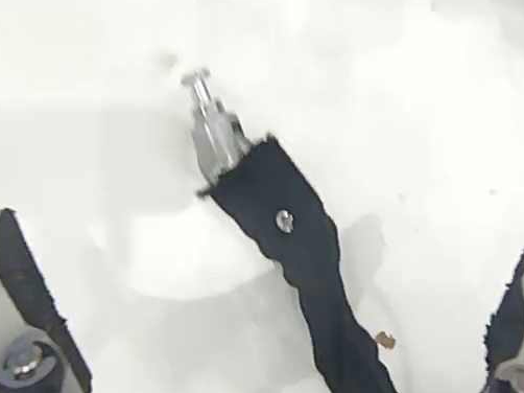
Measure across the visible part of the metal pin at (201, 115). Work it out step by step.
Physical span ≈ 3.6 cm
Endpoints: (181, 79), (232, 168)
Apparent span = √((232 - 181)² + (168 - 79)²) = 103 px
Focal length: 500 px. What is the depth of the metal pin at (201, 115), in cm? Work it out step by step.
Depth = focal length · physical span / apparent span = 500 · 3.6 / 103 = 17.5 cm
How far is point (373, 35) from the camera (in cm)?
18.9
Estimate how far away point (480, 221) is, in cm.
20.4
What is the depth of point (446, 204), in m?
0.201
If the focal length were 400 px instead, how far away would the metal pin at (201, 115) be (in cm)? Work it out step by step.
Depth = focal length · physical span / apparent span = 400 · 3.6 / 103 = 14.0 cm
